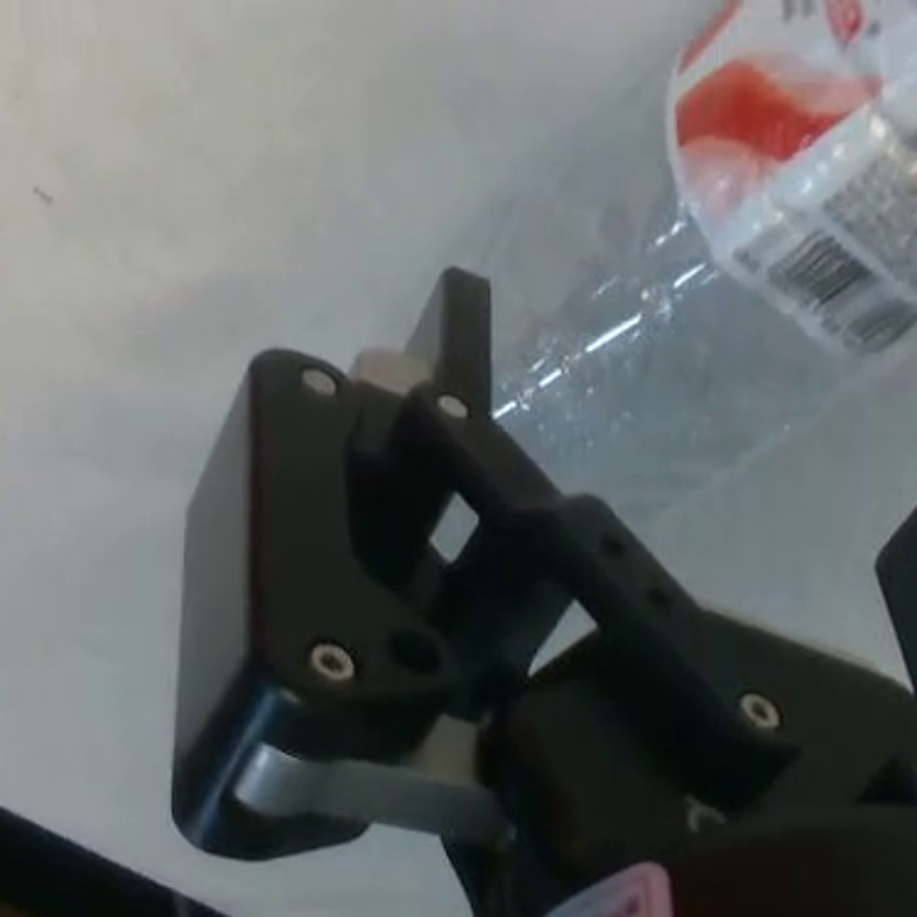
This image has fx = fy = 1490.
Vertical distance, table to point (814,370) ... 0.061 m
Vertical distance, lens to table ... 0.246 m
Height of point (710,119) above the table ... 0.044 m
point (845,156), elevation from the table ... 0.058 m
